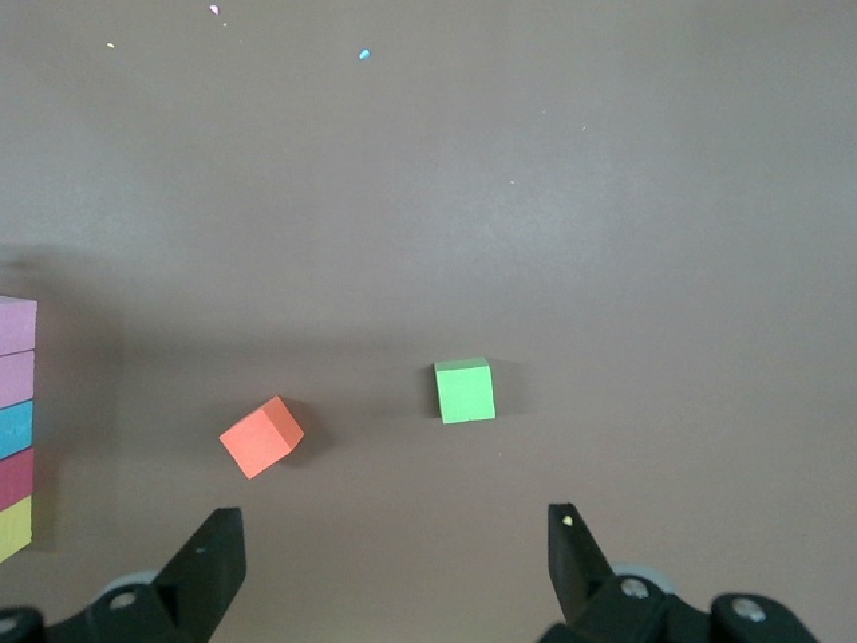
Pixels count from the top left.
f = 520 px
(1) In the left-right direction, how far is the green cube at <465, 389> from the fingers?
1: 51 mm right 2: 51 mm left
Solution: 1
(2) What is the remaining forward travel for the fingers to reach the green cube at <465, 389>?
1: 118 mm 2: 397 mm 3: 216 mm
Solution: 2
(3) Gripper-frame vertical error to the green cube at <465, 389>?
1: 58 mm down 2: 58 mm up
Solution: 1
